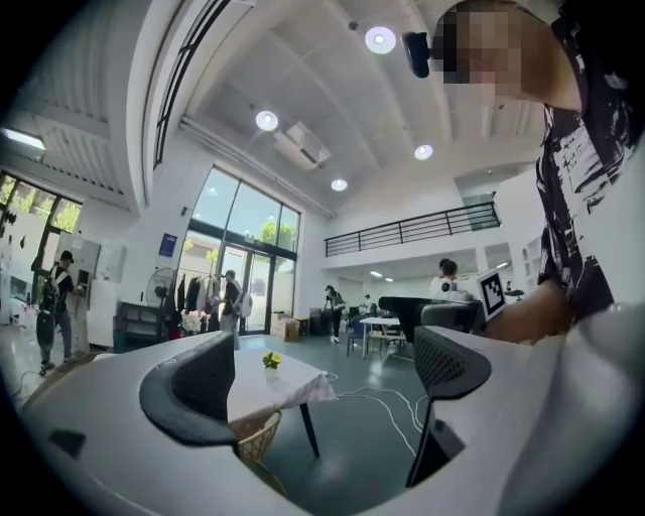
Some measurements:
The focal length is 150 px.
1. What's the range from the camera to the point at (399,168) (feet)? Leave out the unit.
17
2. Using depth, how far is the point at (399,168) from the point at (221,137) (feet)? Leave out the unit.
20
3. Which one is farther, camera-wise: the point at (401,370) or the point at (432,342)?
point at (401,370)
